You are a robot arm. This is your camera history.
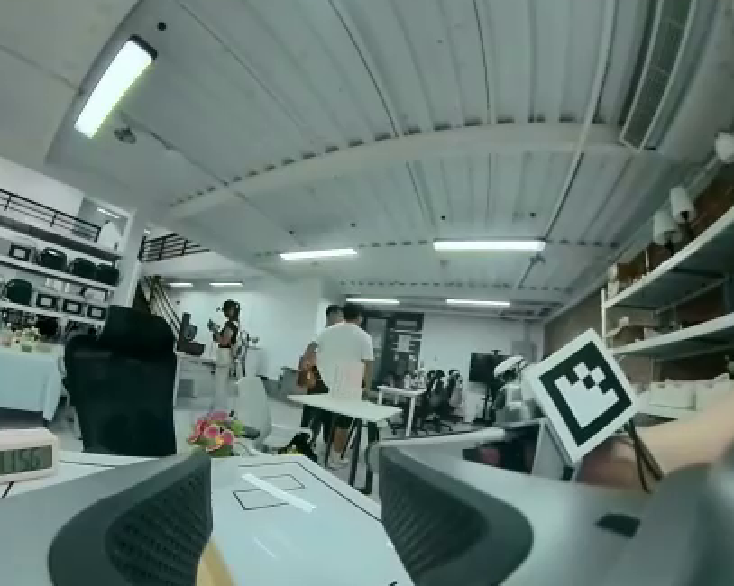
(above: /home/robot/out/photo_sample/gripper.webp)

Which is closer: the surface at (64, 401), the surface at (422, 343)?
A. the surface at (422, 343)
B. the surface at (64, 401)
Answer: B
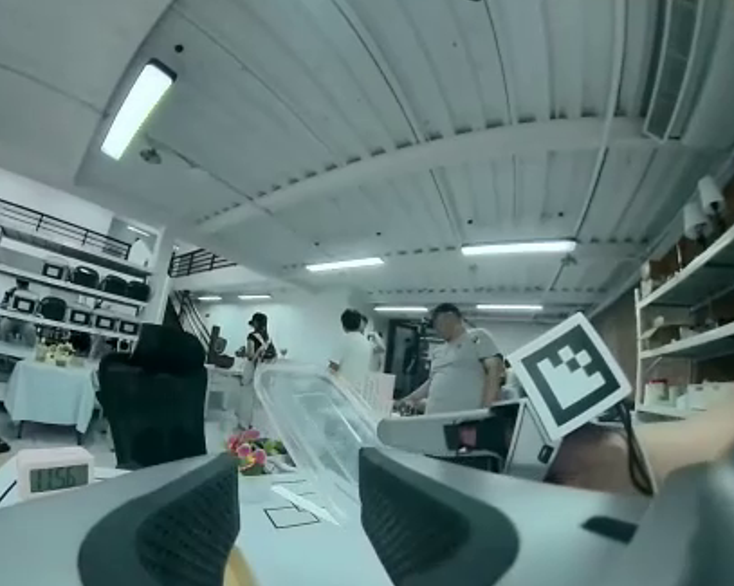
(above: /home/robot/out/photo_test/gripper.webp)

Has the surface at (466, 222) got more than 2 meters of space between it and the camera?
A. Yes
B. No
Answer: A
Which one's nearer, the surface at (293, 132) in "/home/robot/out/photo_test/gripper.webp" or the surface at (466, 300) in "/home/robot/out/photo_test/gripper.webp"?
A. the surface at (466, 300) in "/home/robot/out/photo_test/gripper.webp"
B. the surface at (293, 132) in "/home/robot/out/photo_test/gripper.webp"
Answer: B
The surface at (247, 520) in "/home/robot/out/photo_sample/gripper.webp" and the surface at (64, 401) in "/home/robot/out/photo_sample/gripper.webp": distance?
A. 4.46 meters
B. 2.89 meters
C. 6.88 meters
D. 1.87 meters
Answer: B
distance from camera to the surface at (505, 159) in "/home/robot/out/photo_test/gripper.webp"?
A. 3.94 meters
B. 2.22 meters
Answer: B
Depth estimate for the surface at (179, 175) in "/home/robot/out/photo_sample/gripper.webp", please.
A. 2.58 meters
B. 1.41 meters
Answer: A
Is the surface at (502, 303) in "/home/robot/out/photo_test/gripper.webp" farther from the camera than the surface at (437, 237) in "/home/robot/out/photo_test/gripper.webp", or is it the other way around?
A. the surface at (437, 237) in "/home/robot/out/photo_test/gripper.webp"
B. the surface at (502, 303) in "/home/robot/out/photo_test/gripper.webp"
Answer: B
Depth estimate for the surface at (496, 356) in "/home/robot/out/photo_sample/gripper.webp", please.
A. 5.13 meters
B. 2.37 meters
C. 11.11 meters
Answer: A
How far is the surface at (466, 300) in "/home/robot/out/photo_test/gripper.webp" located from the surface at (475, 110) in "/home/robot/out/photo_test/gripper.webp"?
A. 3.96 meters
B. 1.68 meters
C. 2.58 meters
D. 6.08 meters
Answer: A
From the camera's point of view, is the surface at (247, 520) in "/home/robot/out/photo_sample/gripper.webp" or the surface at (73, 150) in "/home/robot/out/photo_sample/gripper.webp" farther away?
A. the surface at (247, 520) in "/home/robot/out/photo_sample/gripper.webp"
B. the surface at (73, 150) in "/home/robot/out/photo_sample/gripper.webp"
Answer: B
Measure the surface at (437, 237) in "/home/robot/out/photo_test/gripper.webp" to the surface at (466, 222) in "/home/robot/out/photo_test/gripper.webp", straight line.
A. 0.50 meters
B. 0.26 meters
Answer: A
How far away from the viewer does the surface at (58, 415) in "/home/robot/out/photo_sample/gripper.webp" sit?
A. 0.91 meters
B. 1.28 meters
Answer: B
